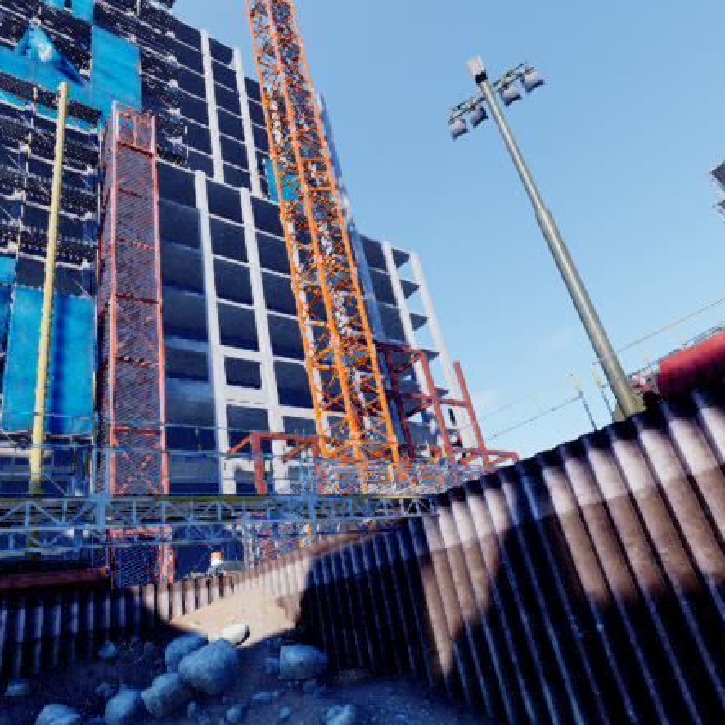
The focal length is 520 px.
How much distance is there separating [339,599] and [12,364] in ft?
65.0

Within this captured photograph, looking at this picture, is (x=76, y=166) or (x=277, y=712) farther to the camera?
(x=76, y=166)

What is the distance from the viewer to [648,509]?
920 cm

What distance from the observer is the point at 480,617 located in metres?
11.5

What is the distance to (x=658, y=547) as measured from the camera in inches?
353

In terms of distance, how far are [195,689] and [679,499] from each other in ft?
41.4

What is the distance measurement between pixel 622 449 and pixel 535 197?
6858 millimetres

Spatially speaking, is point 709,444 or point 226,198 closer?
point 709,444

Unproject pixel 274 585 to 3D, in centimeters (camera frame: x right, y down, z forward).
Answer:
(-308, 765, 1755)

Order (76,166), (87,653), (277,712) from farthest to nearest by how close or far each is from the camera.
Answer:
(76,166) → (87,653) → (277,712)

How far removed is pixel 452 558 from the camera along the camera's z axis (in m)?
12.1

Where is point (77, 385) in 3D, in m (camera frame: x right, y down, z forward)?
(-14.51, 1.19, 25.61)

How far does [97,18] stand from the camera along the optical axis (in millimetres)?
48229

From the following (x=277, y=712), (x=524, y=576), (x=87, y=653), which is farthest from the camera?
(x=87, y=653)

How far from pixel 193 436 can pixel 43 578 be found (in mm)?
18846

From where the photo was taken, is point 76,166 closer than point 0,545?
No

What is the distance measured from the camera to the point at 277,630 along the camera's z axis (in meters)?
16.0

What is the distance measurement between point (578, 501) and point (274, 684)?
9.02 metres

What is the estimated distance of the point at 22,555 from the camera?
2542cm

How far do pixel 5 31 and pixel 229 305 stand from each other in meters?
29.1

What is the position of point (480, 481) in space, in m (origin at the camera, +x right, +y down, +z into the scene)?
(2.61, 2.71, 11.93)

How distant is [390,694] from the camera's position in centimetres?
1183

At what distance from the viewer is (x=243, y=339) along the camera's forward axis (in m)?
41.6
